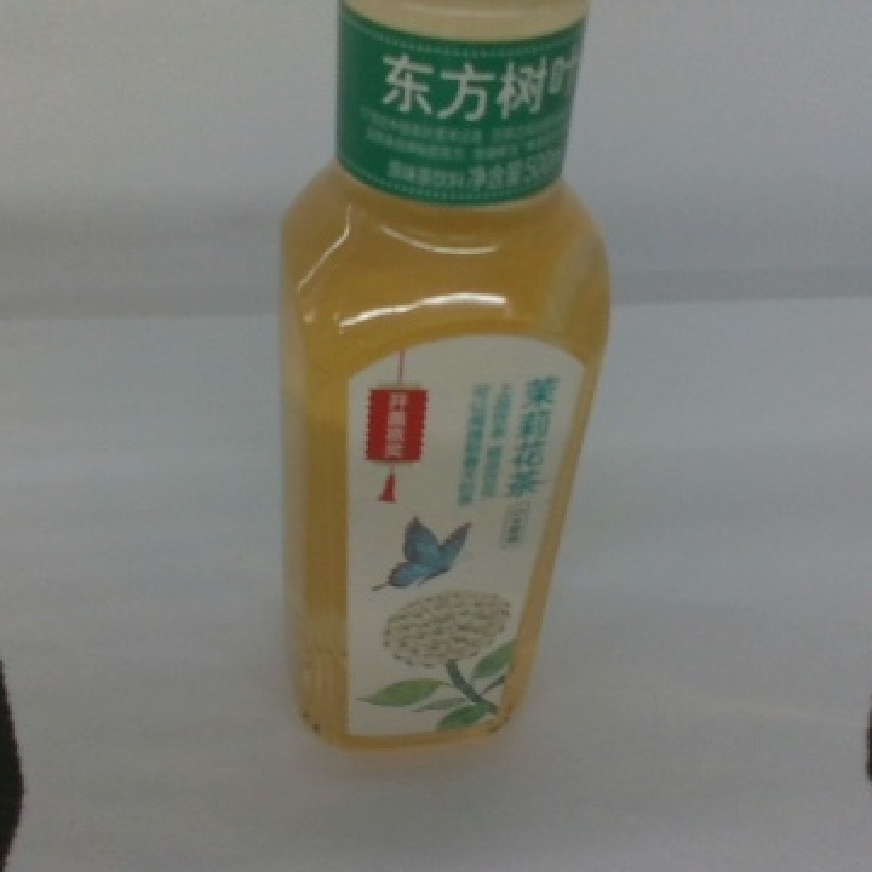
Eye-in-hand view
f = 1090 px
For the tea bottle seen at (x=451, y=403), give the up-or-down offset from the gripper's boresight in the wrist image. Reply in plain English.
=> Looks like 0.003 metres up.
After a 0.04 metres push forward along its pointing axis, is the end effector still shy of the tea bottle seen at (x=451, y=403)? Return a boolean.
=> true
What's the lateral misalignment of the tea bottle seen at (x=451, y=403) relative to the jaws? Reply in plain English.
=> About 0.005 metres to the right.
